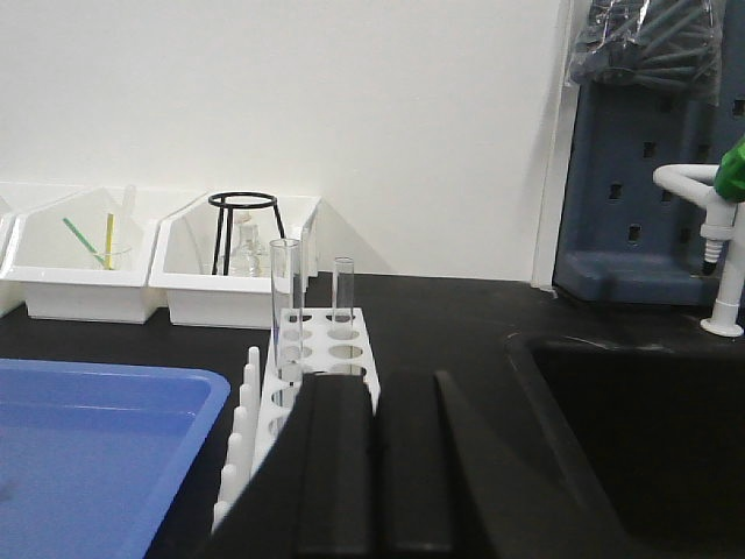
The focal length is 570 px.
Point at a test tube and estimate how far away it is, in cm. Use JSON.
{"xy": [288, 297], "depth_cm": 33.7}
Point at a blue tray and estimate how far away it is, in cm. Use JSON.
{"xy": [101, 441], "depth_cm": 44.0}
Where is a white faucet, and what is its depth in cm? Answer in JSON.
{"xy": [689, 181], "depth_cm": 54.3}
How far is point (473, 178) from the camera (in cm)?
80.7
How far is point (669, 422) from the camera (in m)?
0.653
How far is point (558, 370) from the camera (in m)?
0.638
